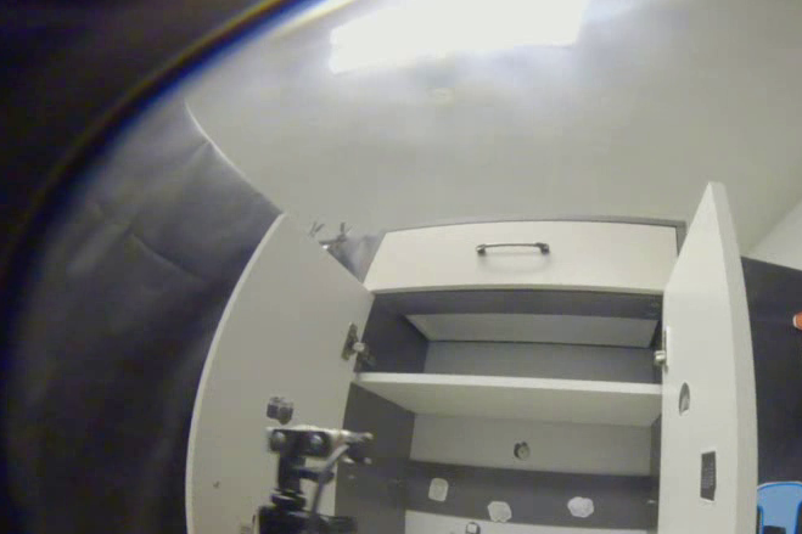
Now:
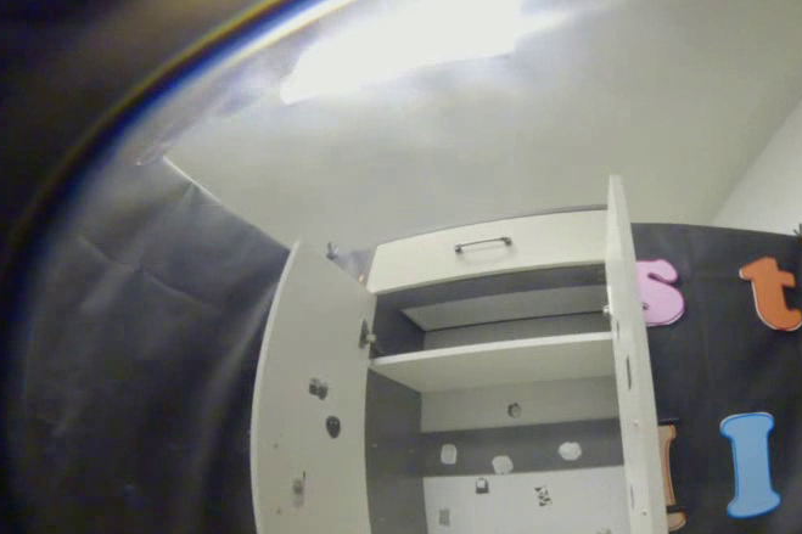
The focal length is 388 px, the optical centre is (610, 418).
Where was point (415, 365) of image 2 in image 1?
[413, 387]
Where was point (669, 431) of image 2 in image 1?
hidden
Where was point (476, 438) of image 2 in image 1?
[473, 476]
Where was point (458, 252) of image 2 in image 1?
[481, 254]
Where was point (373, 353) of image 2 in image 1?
[360, 365]
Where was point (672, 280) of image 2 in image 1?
hidden
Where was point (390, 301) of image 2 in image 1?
[391, 302]
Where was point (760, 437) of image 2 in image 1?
[790, 507]
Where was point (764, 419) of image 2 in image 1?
[798, 488]
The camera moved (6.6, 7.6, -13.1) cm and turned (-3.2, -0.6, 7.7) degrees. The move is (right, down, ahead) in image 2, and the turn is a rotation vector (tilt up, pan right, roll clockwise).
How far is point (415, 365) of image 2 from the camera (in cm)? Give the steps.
Match in image 1: (413, 387)
Lens distortion: too large to triangulate
Estimated depth ≈ 68.9 cm
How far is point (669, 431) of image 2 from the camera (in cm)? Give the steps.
Match in image 1: hidden, so can't triangulate
Estimated depth ≈ 96.3 cm
